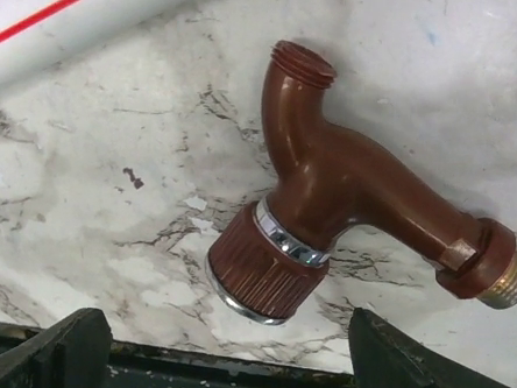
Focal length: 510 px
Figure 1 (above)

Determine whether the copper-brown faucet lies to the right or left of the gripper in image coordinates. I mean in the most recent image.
right
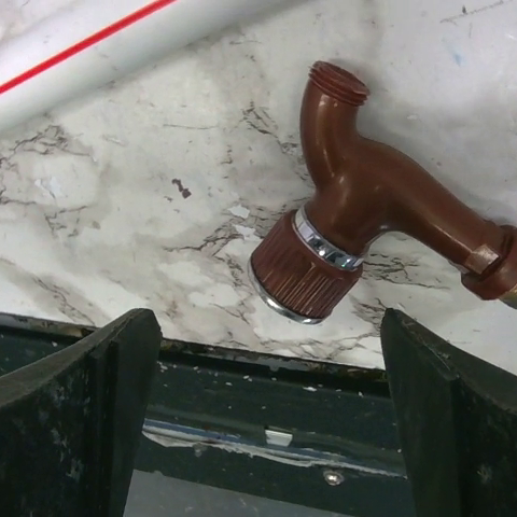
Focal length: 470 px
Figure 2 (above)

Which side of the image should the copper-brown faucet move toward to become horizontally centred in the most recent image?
left
